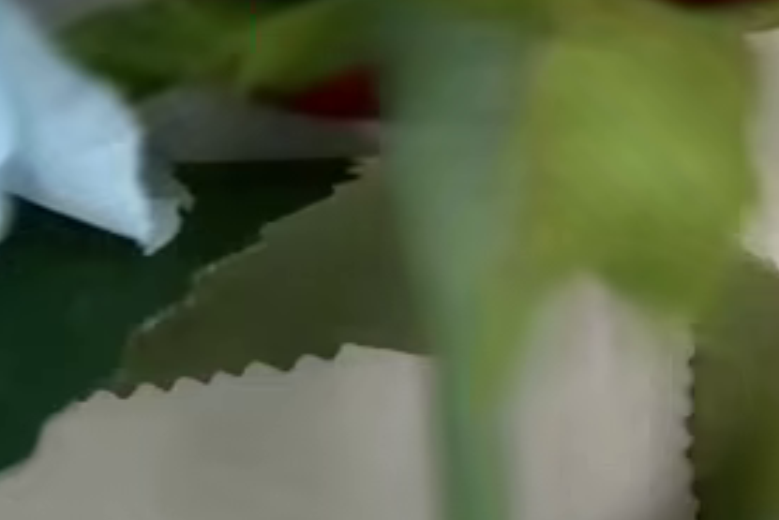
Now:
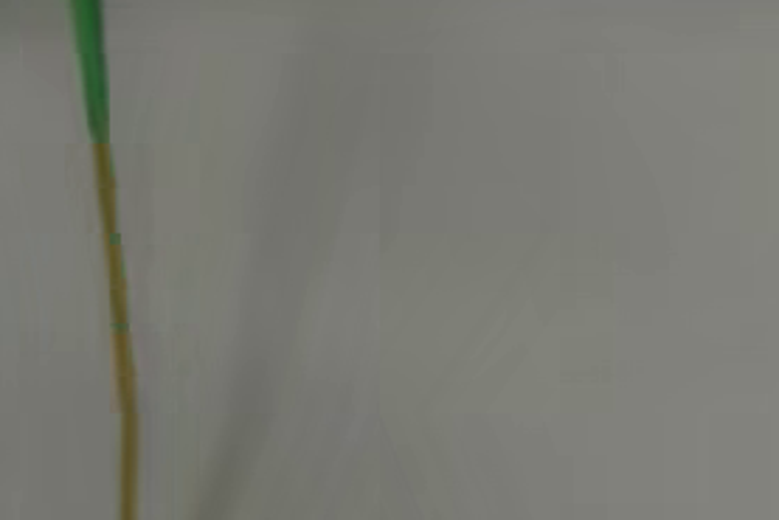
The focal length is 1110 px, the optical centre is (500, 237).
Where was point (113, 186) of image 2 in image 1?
out of view
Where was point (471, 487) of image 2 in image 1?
out of view
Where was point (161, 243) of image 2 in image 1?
out of view
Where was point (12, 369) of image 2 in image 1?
out of view
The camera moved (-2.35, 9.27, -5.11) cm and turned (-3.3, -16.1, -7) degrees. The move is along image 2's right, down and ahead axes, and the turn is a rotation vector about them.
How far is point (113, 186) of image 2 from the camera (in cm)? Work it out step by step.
Same point in image 1: out of view, so can't triangulate
Depth by eye: about 21.4 cm
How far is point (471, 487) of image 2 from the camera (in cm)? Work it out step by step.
Same point in image 1: out of view, so can't triangulate
Depth by eye: about 19.7 cm
